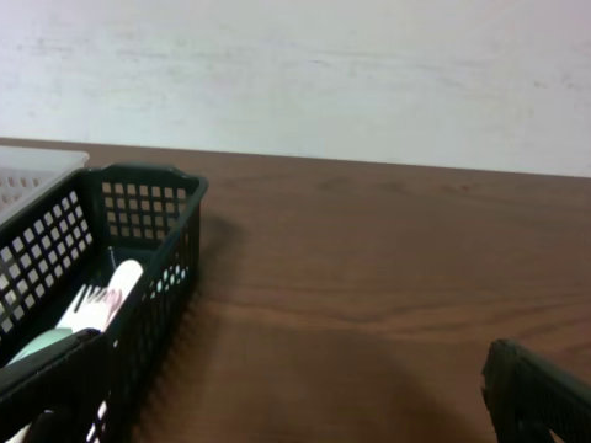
Say the depth of the spot at pixel <241, 410>.
A. 115.3 centimetres B. 43.2 centimetres C. 70.6 centimetres D. 26.4 centimetres
Answer:
D
Say the depth of the spot at pixel <282, 192>.
A. 11.2 centimetres B. 52.3 centimetres C. 24.2 centimetres D. 5.2 centimetres
Answer:
B
Say the depth of the spot at pixel <376, 202>.
A. 502.3 centimetres B. 234.2 centimetres C. 109.2 centimetres D. 50.9 centimetres
Answer:
D
Say the depth of the spot at pixel <198, 150>.
A. 43.4 centimetres B. 61.5 centimetres
Answer:
B
Say the depth of the spot at pixel <308, 416>.
A. 13.5 centimetres B. 50.7 centimetres C. 98.3 centimetres D. 26.2 centimetres
Answer:
D
Say the depth of the spot at pixel <148, 36>.
A. 52.1 centimetres B. 25.8 centimetres C. 36.7 centimetres D. 74.0 centimetres
Answer:
A
How much is the distance from the spot at pixel <241, 410> to the spot at pixel <78, 83>?
A. 32.8 centimetres B. 52.3 centimetres
Answer:
B
Is the spot at pixel <78, 83> in excess of 100 centimetres from the lens?
A. No B. Yes
Answer:
A
